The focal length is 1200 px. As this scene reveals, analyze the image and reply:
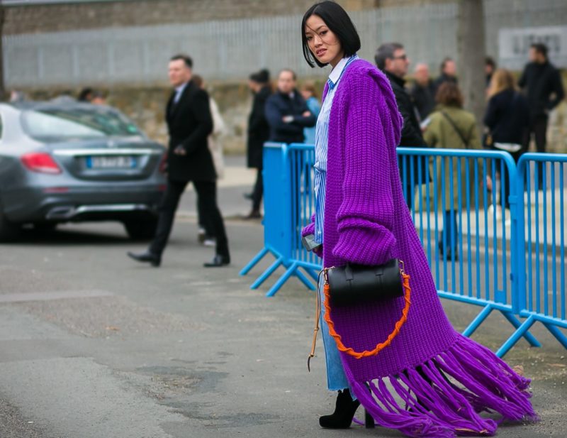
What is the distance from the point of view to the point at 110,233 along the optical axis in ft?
45.9

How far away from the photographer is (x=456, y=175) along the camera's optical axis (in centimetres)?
764

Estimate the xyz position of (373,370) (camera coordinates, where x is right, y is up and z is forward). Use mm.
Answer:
(379, -637, 5031)

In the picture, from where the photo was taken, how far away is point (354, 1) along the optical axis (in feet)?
97.8

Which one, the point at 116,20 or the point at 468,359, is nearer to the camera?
the point at 468,359

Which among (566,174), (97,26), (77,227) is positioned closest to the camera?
(566,174)

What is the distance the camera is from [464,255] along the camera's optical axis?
7.51 meters

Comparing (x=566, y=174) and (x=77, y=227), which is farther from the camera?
(x=77, y=227)

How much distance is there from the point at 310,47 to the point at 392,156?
0.58 meters

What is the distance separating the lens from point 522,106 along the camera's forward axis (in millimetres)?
14641

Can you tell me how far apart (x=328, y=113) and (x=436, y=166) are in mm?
2933

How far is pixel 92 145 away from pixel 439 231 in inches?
209

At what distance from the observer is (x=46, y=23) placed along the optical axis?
3453cm

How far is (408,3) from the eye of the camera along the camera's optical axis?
31.2m

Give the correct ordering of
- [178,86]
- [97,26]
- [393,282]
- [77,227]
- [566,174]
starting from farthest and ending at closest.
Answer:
[97,26] > [77,227] > [178,86] > [566,174] > [393,282]

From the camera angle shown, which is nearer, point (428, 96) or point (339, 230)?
point (339, 230)

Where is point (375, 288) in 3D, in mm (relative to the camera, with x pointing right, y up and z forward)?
(370, -280, 4832)

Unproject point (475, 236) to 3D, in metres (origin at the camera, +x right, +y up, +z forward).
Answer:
(1.21, -0.11, 7.59)

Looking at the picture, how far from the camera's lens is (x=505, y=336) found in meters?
7.53

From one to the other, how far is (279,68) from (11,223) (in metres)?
16.0

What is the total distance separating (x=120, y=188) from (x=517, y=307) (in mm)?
6404

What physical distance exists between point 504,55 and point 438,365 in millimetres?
20753

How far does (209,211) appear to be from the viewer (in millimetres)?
10750
